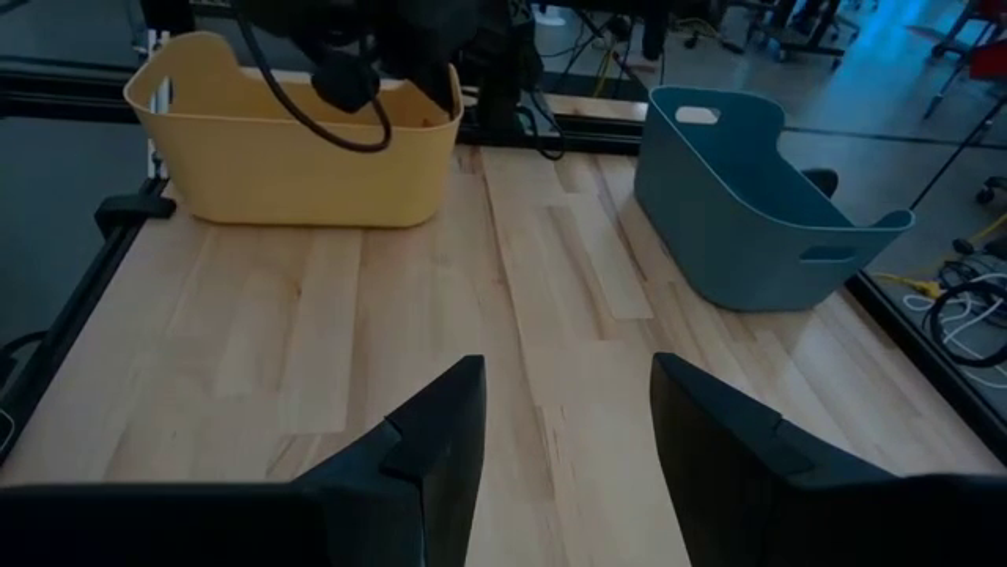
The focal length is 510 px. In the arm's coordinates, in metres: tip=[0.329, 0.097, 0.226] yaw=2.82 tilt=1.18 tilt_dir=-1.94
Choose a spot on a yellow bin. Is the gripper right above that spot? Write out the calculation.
Yellow bin: pixel (260, 174)
Spot straight below the gripper: below the picture
Gap right in the picture ≈ -0.207 m
Gap up in the picture ≈ 0.321 m
Picture right, in the arm's axes = (cos(yaw), sin(yaw)) = (cos(2.82), sin(2.82)) = (-0.949, 0.316)
Picture up, in the arm's axes = (-sin(yaw), cos(yaw)) = (-0.316, -0.949)
Move = gap right · picture right + gap up · picture up = -0.207 · (-0.949, 0.316) + 0.321 · (-0.316, -0.949) = (0.095, -0.370) m
Goal = tip + move = (0.329, 0.097) + (0.095, -0.370) = (0.424, -0.273) m
Distance to move = √(0.095² + (-0.370)²) = 0.382 m
Lined up (within 0.02 m)? 0.382 ≥ 0.02, so no
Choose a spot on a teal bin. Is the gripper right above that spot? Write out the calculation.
Teal bin: pixel (767, 249)
Spot straight below the gripper: below the picture
Gap right in the picture ≈ 0.233 m
Gap up in the picture ≈ 0.276 m
Picture right, in the arm's axes = (cos(yaw), sin(yaw)) = (cos(2.82), sin(2.82)) = (-0.949, 0.316)
Picture up, in the arm's axes = (-sin(yaw), cos(yaw)) = (-0.316, -0.949)
Move = gap right · picture right + gap up · picture up = 0.233 · (-0.949, 0.316) + 0.276 · (-0.316, -0.949) = (-0.308, -0.188) m
Goal = tip + move = (0.329, 0.097) + (-0.308, -0.188) = (0.021, -0.091) m
Distance to move = √((-0.308)² + (-0.188)²) = 0.361 m
Lined up (within 0.02 m)? 0.361 ≥ 0.02, so no
